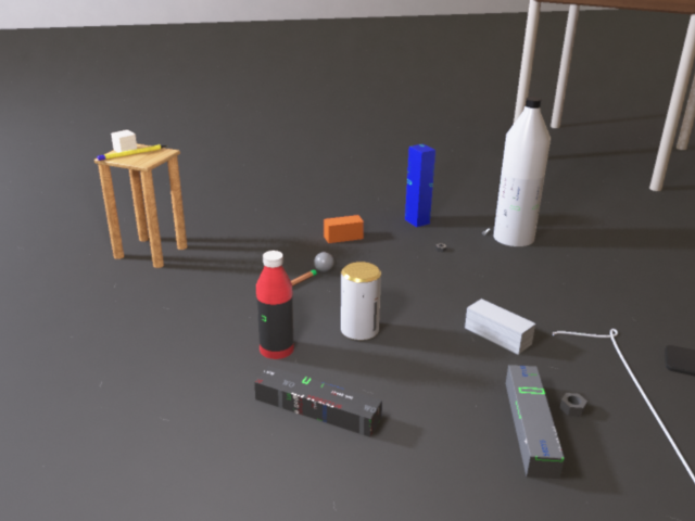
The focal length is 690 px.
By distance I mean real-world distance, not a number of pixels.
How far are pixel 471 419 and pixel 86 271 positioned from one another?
2.707 feet

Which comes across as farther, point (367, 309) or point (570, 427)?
point (367, 309)

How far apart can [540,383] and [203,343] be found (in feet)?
1.803

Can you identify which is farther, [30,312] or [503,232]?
[503,232]

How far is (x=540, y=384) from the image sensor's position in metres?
1.021

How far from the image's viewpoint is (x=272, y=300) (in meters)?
1.072

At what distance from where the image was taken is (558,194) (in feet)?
5.751

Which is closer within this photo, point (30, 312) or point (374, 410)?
point (374, 410)

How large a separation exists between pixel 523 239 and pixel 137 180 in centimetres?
83.3

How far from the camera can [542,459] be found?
89.3cm

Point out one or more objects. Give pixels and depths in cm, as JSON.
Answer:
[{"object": "nut", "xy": [573, 404], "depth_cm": 103.8}, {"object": "block", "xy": [500, 326], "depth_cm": 115.7}, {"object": "can", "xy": [361, 301], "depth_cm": 113.4}, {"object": "bottle", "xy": [275, 308], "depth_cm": 108.0}]

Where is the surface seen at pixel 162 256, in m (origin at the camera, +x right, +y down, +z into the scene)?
(-0.378, -0.008, 1.390)

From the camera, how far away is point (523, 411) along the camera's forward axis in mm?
967

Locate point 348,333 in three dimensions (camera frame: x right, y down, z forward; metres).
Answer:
(0.001, 0.125, 1.174)

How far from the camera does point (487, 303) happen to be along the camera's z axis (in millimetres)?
1210

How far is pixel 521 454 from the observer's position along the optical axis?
0.943 metres

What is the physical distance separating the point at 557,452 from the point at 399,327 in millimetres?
387

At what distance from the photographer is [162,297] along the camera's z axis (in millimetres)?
1289
